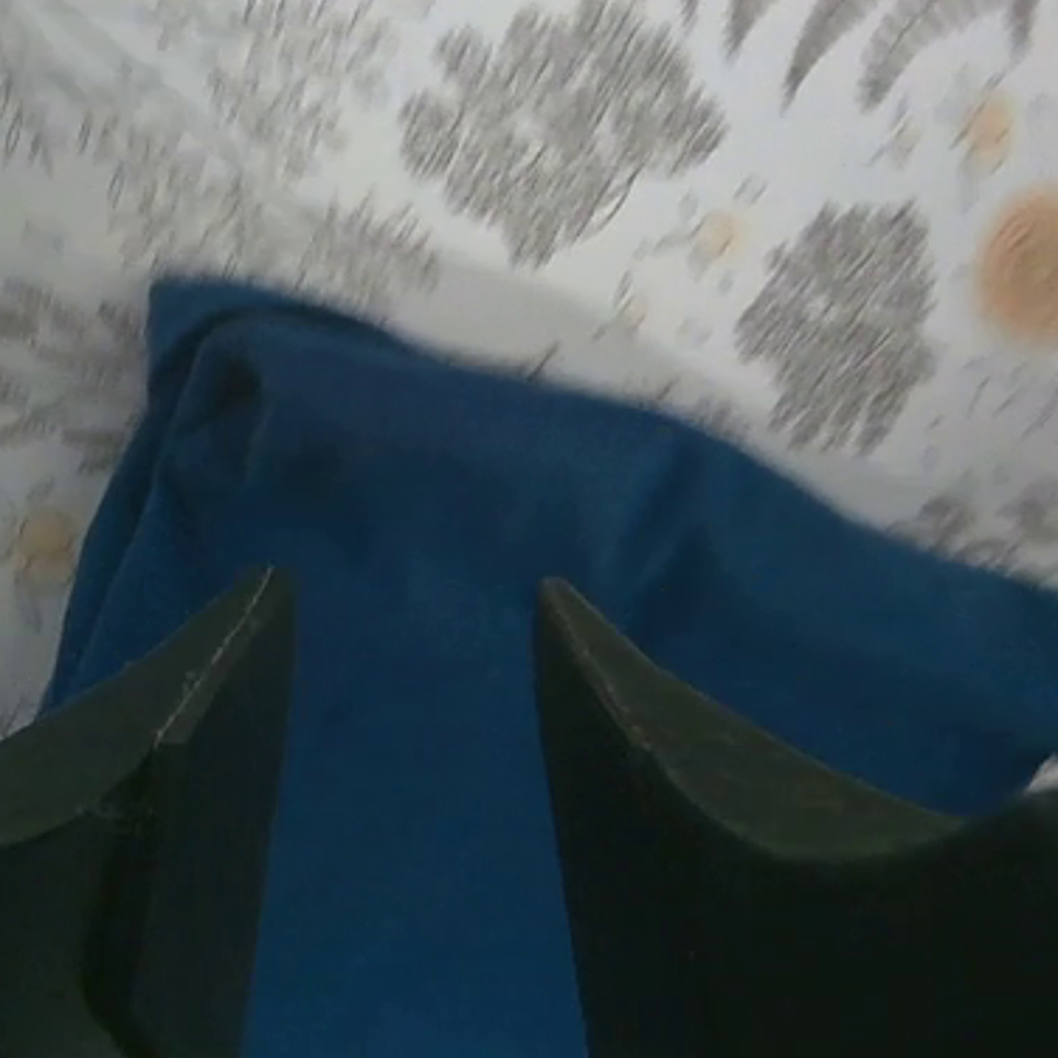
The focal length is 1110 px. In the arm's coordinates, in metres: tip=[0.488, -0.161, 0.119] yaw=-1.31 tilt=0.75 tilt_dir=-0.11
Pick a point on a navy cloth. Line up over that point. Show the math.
Navy cloth: pixel (420, 485)
Spot straight below the gripper: (314, 513)
Error right in the picture ≈ 0.019 m
Error up in the picture ≈ 0.005 m
Picture right, in the arm's axes = (cos(yaw), sin(yaw)) = (cos(-1.31), sin(-1.31)) = (0.258, -0.966)
Picture up, in the arm's axes = (-sin(yaw), cos(yaw)) = (0.966, 0.258)
Move = error right × picture right + error up × picture up = 0.019 × (0.258, -0.966) + 0.005 × (0.966, 0.258) = (0.010, -0.017) m
New position = tip + move = (0.488, -0.161) + (0.010, -0.017) = (0.498, -0.178) m
Length of the move = √(0.010² + (-0.017)²) = 0.01972 m
Lined up before moving (within 0.02 m)? 0.01972 < 0.02, so yes
